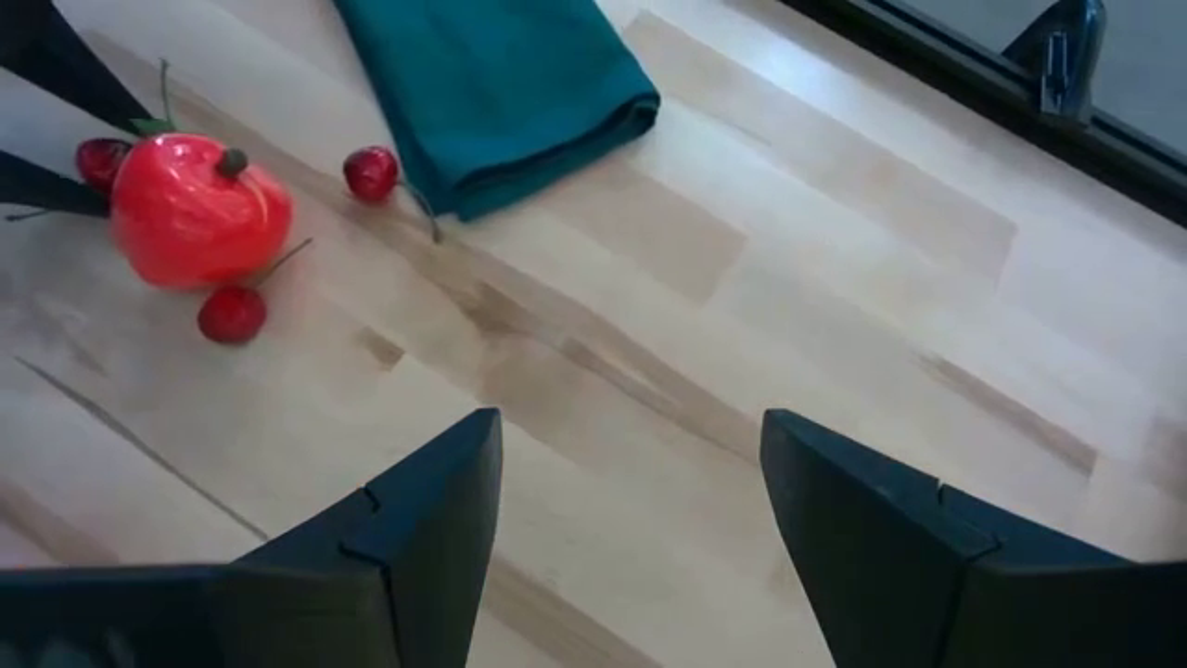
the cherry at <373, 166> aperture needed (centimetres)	2
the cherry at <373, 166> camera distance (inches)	10
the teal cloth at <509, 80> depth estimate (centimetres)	28
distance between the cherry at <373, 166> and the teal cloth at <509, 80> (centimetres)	8
